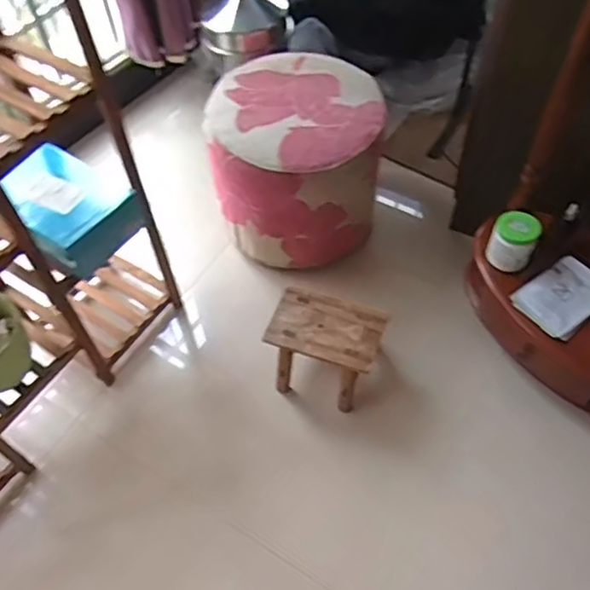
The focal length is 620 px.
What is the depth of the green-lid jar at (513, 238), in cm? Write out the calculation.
Endpoints: (526, 212), (499, 270)
Physical size ~ 15.1 cm
Size in the image = sqrt((526 - 499)**2 + (270 - 212)**2) = 64 px
Depth = focal length * physical size / size in the image = 620 * 15.1 / 64 = 146.3 cm
